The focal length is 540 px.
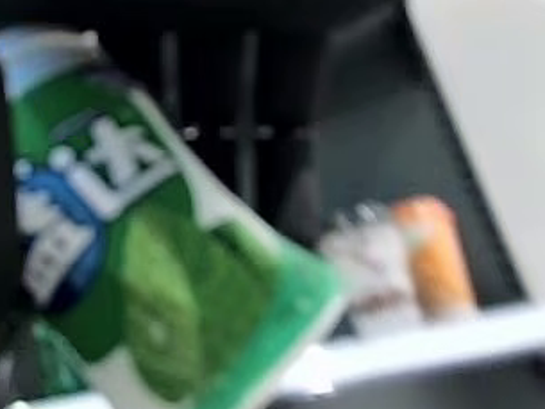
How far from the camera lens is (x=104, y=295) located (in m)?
0.09

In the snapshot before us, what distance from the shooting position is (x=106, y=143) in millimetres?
96

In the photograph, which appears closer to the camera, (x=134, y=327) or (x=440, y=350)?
(x=134, y=327)

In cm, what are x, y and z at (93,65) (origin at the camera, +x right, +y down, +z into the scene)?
(-3.5, -2.7, 10.0)

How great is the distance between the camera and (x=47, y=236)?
9.0 centimetres

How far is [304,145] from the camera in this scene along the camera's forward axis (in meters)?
0.13

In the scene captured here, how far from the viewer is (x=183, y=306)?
0.09 metres

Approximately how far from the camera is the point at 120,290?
91 millimetres

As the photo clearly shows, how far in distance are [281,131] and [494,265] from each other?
1.799 ft

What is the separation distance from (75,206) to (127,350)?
0.085 ft

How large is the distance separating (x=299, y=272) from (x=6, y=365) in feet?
0.17

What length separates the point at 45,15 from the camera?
0.247ft

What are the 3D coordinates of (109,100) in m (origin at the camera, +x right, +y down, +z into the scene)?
(-0.031, -0.020, 0.098)

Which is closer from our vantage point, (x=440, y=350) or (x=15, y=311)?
(x=15, y=311)

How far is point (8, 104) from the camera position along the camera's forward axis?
2.79 inches

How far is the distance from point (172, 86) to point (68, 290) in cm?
5.8

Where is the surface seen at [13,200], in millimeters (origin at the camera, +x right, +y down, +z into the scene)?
(-41, 0, 80)

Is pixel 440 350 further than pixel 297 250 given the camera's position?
Yes

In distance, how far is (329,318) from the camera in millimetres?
99

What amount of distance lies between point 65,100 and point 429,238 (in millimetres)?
480

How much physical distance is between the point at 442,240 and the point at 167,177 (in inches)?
18.75
